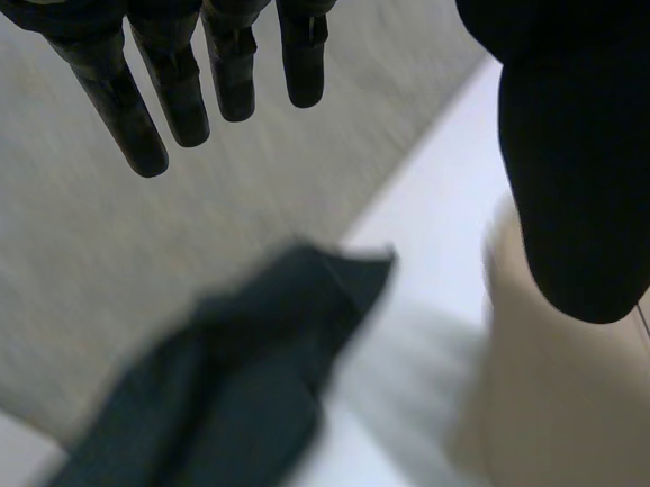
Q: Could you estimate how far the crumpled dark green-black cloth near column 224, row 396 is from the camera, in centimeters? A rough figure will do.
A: 33
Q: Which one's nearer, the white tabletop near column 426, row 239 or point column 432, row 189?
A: white tabletop near column 426, row 239
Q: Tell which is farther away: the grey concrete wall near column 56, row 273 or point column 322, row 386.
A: grey concrete wall near column 56, row 273
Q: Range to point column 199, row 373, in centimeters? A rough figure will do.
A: 33
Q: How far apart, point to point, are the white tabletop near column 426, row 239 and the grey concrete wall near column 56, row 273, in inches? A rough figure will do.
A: 16
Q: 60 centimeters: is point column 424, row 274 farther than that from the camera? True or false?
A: false
